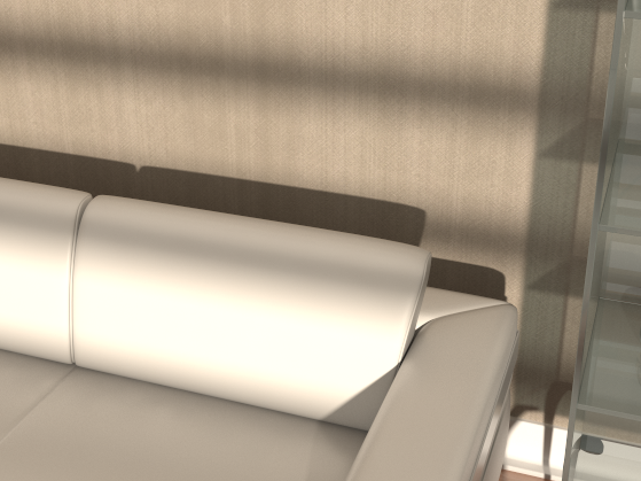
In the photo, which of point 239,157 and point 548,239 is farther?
point 239,157

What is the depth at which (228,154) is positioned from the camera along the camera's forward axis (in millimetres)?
2409

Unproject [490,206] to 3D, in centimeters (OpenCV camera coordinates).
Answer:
(37, -8, 224)

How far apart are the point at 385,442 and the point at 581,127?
82 centimetres

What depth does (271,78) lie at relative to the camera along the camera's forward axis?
2280 mm

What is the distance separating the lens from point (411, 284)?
188 cm

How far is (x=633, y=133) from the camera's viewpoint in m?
1.78

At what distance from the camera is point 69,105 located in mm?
2503

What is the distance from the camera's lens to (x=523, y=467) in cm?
247

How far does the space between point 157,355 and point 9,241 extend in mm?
402

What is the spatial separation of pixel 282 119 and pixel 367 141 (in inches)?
8.1

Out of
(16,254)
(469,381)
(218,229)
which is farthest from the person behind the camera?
(16,254)

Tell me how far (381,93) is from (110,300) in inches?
28.5

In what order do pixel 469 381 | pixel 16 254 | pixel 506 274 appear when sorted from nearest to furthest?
1. pixel 469 381
2. pixel 16 254
3. pixel 506 274

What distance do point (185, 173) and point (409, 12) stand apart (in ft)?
2.34

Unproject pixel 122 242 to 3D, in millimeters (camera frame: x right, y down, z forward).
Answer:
(-402, 4, 2057)

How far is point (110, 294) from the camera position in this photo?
2.08 meters

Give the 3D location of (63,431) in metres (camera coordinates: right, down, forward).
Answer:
(-0.49, 0.37, 1.98)

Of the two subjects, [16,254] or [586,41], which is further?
[16,254]

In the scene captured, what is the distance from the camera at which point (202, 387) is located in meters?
2.07

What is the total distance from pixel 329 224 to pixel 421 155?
30 centimetres

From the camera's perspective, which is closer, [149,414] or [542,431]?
[149,414]

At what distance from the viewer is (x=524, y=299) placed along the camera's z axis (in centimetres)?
231
